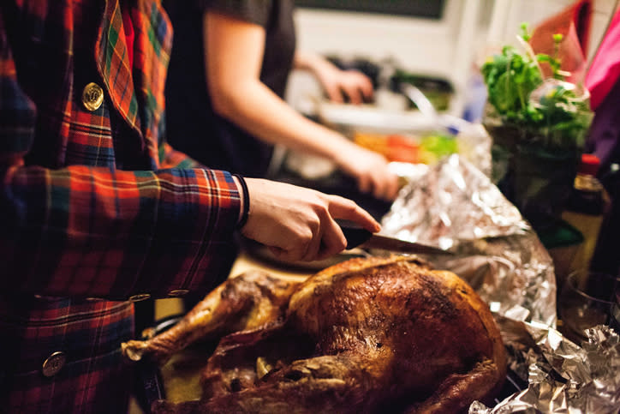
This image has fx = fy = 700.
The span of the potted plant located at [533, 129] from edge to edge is 16.4 centimetres.
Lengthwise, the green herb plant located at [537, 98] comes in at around 20.3 centimetres.
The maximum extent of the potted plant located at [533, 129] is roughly 33.7 centimetres.
